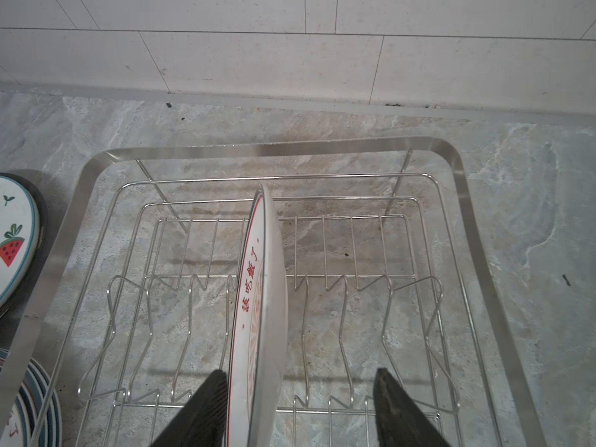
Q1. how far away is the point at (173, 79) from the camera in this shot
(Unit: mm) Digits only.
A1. 421

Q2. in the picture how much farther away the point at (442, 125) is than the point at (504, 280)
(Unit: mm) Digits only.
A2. 89

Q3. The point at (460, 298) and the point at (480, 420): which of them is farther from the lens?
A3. point at (460, 298)

